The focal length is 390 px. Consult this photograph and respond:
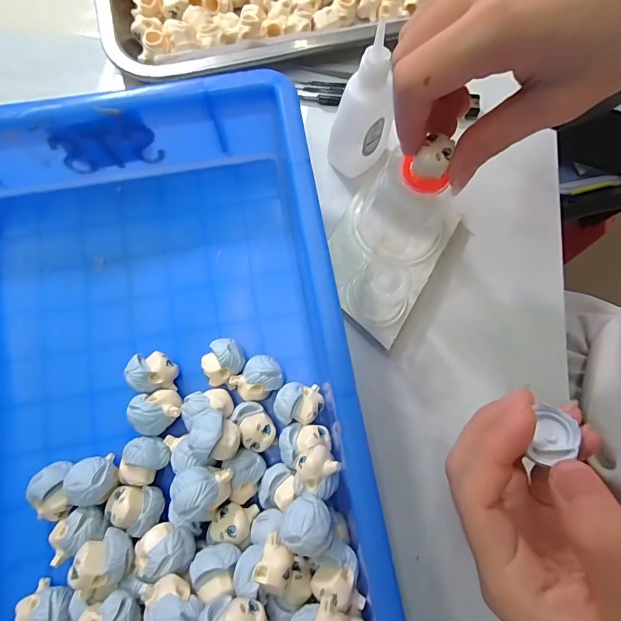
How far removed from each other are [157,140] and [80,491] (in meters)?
0.204

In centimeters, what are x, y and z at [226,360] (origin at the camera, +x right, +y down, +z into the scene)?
(-4.7, 2.8, 21.7)

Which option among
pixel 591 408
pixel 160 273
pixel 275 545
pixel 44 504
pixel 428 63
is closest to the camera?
pixel 428 63

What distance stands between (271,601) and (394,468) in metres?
0.095

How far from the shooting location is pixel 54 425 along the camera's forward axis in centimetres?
22.8

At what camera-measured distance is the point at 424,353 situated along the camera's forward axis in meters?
0.247

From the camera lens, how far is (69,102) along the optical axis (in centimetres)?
21.3

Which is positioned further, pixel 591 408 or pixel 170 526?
pixel 591 408

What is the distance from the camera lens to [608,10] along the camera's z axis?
123 millimetres

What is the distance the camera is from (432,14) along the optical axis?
0.149 m

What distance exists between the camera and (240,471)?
0.672 feet

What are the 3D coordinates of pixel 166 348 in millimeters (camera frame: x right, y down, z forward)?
(-89, 24, 242)

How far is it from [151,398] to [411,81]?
0.199 metres

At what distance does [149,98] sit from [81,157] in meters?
0.066

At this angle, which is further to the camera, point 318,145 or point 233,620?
point 318,145

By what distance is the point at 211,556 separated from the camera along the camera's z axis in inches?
7.11

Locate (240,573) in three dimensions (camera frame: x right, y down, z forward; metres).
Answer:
(-0.031, 0.117, 0.173)

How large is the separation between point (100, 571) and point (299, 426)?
0.115 meters

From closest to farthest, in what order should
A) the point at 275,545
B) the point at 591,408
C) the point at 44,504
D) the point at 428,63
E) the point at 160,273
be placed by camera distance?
the point at 428,63
the point at 275,545
the point at 44,504
the point at 160,273
the point at 591,408

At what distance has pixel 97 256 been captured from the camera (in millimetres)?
256

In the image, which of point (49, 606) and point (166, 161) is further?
point (166, 161)

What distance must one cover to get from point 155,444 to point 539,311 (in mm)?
248

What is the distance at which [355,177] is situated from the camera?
0.275m
